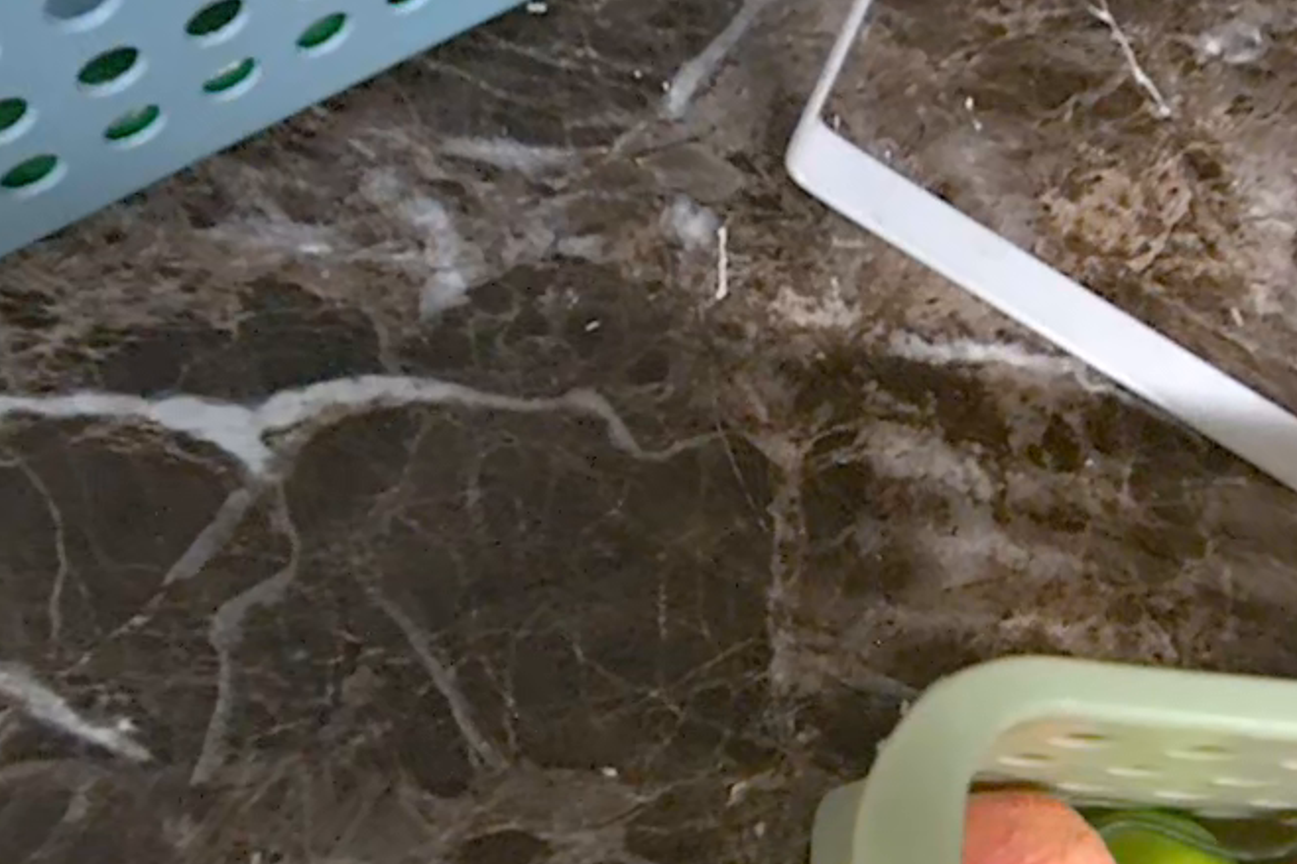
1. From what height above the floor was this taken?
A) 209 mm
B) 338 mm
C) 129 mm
A
